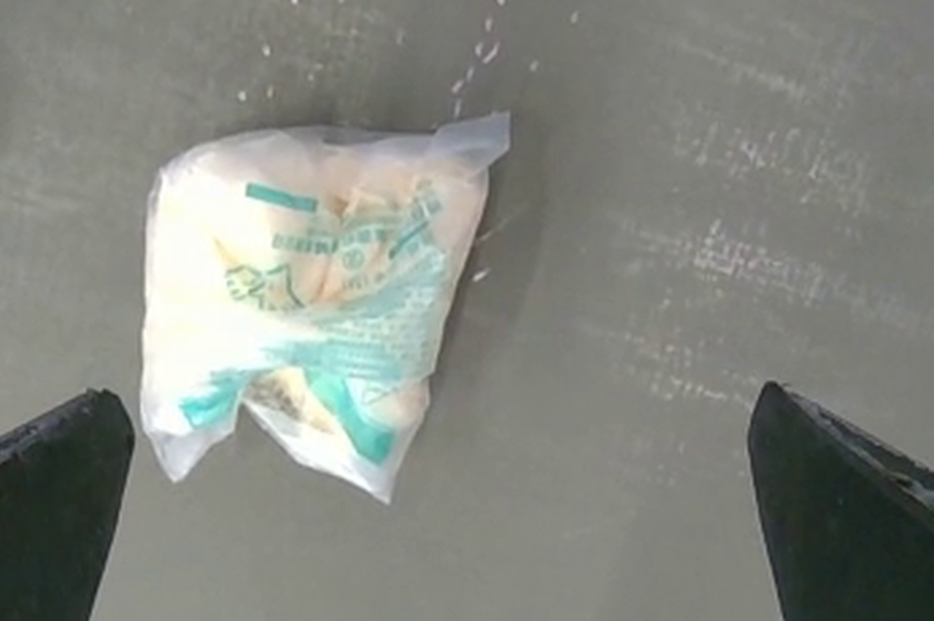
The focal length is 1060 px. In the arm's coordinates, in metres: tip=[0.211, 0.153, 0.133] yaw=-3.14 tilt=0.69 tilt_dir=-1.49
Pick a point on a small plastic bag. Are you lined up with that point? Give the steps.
Small plastic bag: at (306, 249)
Where the gripper would land if lowered vertically: (469, 276)
Gap right in the image: about -0.037 m
Gap up in the image: about 0.007 m
Image right, in the arm's axes = (cos(yaw), sin(yaw)) = (cos(-3.14), sin(-3.14)) = (-1.000, -0.002)
Image up, in the arm's axes = (-sin(yaw), cos(yaw)) = (0.002, -1.000)
Move = gap right * image right + gap up * image up = -0.037 * (-1.000, -0.002) + 0.007 * (0.002, -1.000) = (0.037, -0.007) m
Goal = tip + move = (0.211, 0.153) + (0.037, -0.007) = (0.248, 0.146) m
Distance to move = sqrt(0.037^2 + (-0.007)^2) = 0.038 m
Lined up (within 0.02 m)? 0.038 >= 0.02, so no
